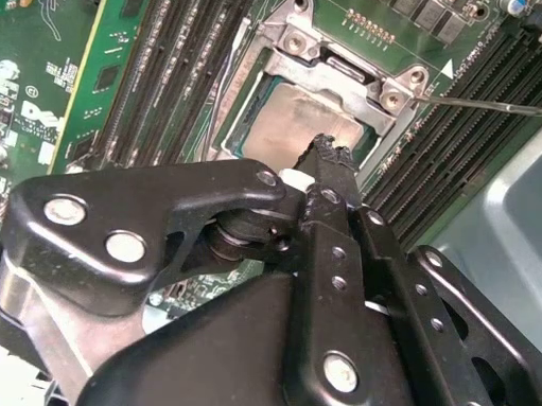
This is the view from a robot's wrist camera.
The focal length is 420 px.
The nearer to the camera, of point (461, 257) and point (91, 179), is point (91, 179).
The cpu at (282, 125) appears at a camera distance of 18 cm.
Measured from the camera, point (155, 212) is 8 cm away.
